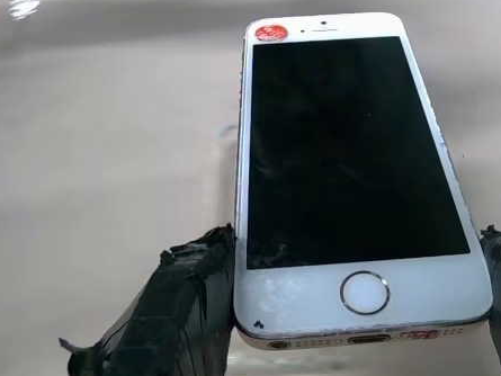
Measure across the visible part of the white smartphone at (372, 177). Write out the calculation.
Actual size ≈ 5.5 cm
Opposite edges: (237, 186), (454, 173)
Size in the image = √((454 - 237)² + (186 - 173)²) = 217 px
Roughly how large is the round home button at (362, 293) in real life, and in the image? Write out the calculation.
Actual size ≈ 1.0 cm
Opposite edges: (340, 293), (390, 293)
Size in the image = 390 - 340 = 50 px
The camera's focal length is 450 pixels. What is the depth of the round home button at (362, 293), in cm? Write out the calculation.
Depth = focal length × actual size / size in the image = 450 × 1.0 / 50 = 9.0 cm
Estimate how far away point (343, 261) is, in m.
0.097
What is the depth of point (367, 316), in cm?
9.0
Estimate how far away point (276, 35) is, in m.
0.154
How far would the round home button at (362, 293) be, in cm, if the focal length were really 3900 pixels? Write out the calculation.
Depth = focal length × actual size / size in the image = 3900 × 1.0 / 50 = 78.0 cm
